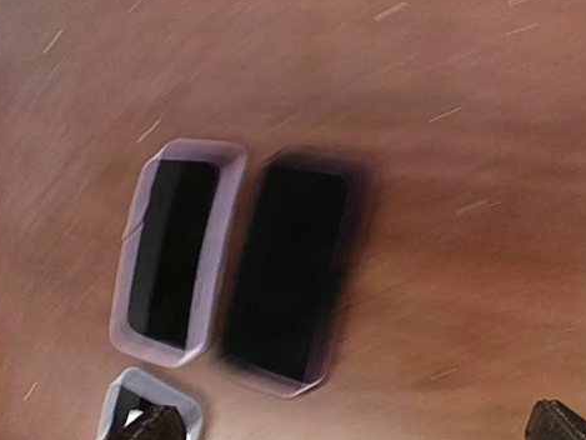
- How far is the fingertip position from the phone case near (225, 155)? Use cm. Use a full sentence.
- The distance from the fingertips to the phone case near (225, 155) is 23.7 cm.
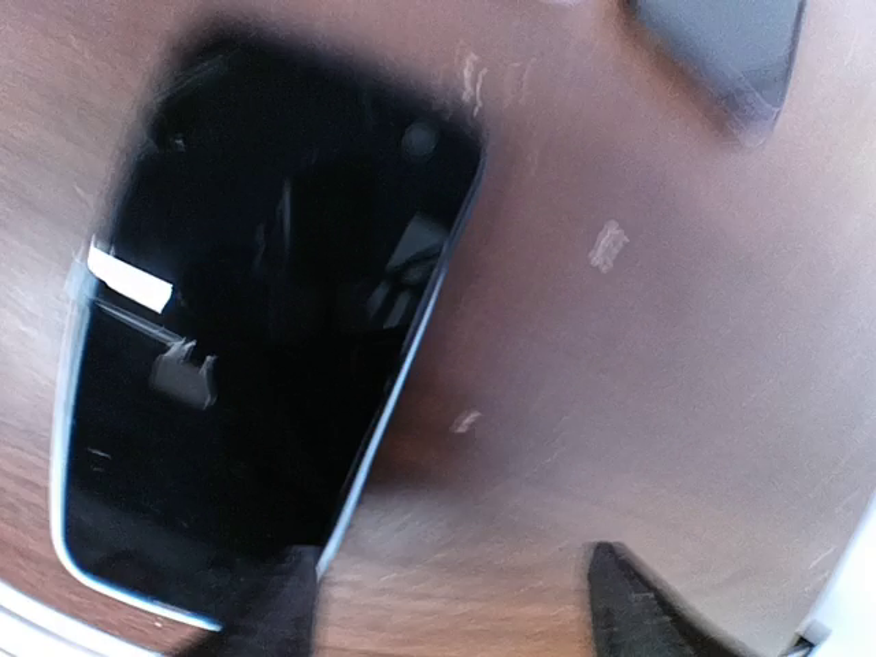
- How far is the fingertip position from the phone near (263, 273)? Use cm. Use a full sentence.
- The distance from the fingertips to the phone near (263, 273) is 7.9 cm.
